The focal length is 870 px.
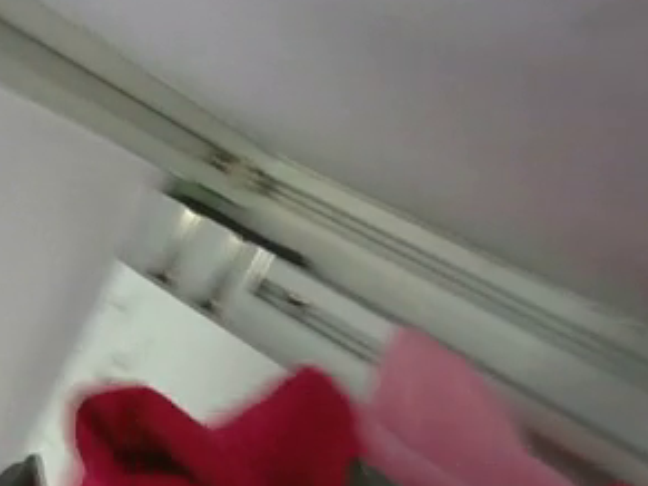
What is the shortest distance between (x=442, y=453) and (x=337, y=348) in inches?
4.76

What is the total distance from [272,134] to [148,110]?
55 mm

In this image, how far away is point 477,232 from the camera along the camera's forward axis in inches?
12.81

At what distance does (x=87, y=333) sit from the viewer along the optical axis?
0.389 m

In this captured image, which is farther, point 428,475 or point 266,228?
point 266,228

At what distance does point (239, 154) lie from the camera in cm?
39.4

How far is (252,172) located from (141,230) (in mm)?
58

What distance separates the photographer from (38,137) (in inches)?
13.50

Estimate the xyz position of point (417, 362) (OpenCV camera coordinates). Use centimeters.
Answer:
(2.7, 3.5, 25.7)

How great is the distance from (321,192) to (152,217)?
8.1 cm

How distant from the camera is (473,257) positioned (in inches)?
13.81

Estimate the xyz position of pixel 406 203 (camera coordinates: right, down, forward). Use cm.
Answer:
(3.1, -1.4, 34.6)

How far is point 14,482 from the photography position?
12.4 centimetres

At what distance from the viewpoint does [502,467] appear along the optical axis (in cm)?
22.1

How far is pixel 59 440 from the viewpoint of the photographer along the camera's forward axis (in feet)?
1.250

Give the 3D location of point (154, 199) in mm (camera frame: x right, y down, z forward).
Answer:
(-79, -20, 404)

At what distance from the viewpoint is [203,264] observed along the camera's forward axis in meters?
0.383

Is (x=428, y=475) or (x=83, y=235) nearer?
(x=428, y=475)

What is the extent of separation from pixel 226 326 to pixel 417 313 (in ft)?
0.255

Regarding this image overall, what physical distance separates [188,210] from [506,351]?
0.155 m
